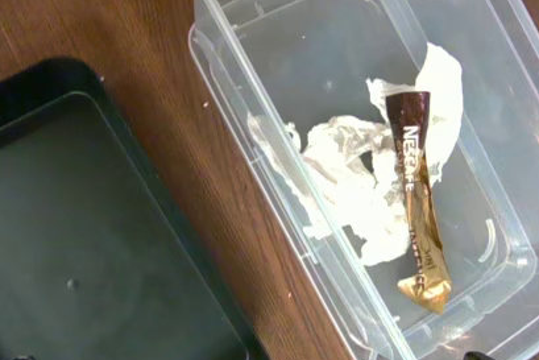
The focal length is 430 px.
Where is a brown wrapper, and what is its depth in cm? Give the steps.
Position in the image: (427, 286)
Edge pixels: (412, 92), (426, 308)
Span in the image = √((426 − 412)² + (308 − 92)²) = 216 px
Physical span ≈ 16.9 cm
Distance from the camera = focal length × physical span ÷ span in the image = 430 × 16.9 ÷ 216 = 33.6 cm
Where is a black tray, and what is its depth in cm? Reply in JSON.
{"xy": [17, 244], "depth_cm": 30.9}
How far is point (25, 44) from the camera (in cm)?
31.8
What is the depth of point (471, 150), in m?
0.372
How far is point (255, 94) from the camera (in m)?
0.258
